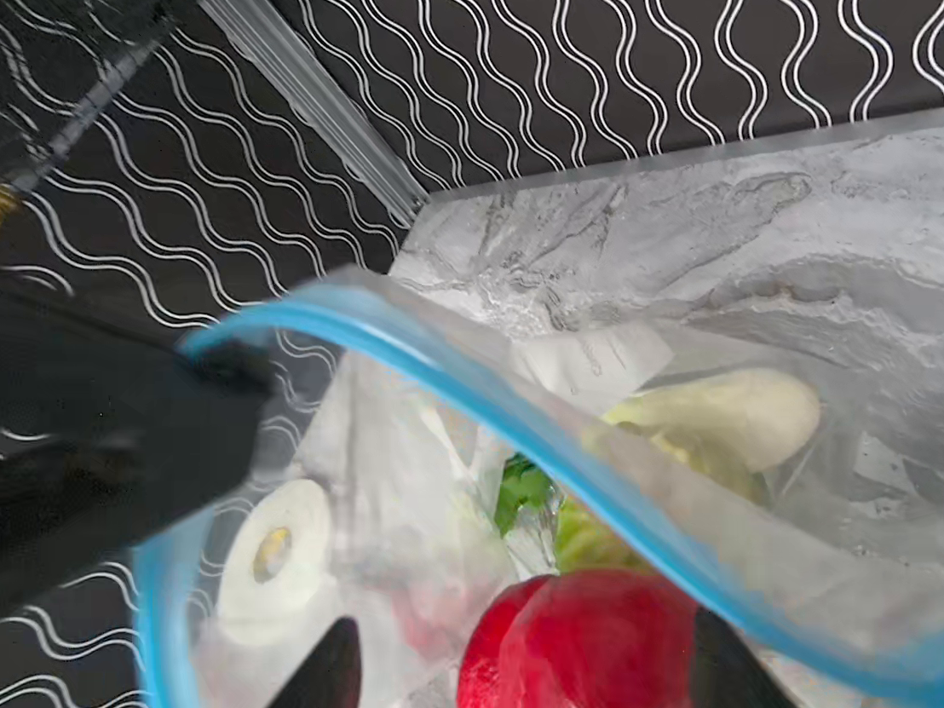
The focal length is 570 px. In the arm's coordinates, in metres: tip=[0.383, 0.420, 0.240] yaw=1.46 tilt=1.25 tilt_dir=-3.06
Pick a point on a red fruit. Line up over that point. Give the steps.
Red fruit: pixel (596, 644)
Spot straight below the gripper: (624, 698)
Gap right in the picture ≈ -0.004 m
Gap up in the picture ≈ 0.010 m
Picture right, in the arm's axes = (cos(yaw), sin(yaw)) = (cos(1.46), sin(1.46)) = (0.111, 0.994)
Picture up, in the arm's axes = (-sin(yaw), cos(yaw)) = (-0.994, 0.111)
Move = gap right × picture right + gap up × picture up = -0.004 × (0.111, 0.994) + 0.010 × (-0.994, 0.111) = (-0.010, -0.003) m
New position = tip + move = (0.383, 0.420) + (-0.010, -0.003) = (0.373, 0.417) m
Length of the move = √((-0.010)² + (-0.003)²) = 0.010 m
Lined up to begin with (within 0.02 m)? 0.010 < 0.02, so yes
